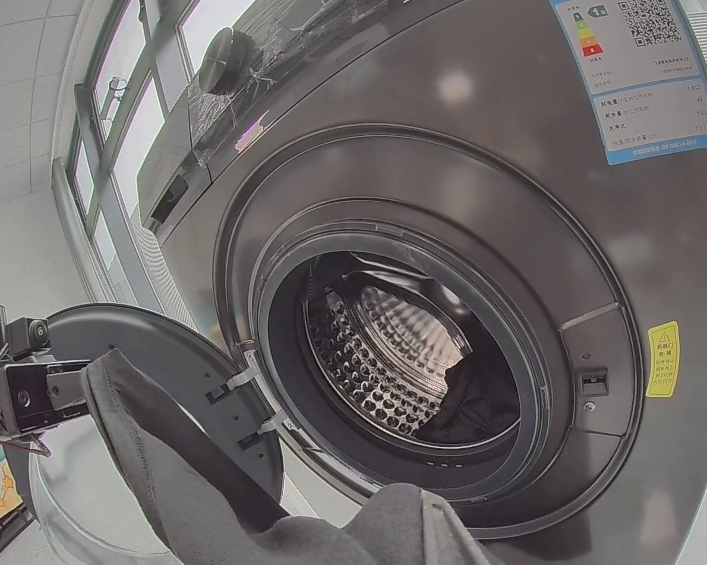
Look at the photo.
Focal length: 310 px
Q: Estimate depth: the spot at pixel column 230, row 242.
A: Approx. 0.327 meters
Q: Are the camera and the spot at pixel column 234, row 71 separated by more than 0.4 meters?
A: Nope
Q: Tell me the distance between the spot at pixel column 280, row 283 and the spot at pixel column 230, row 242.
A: Approx. 0.078 meters
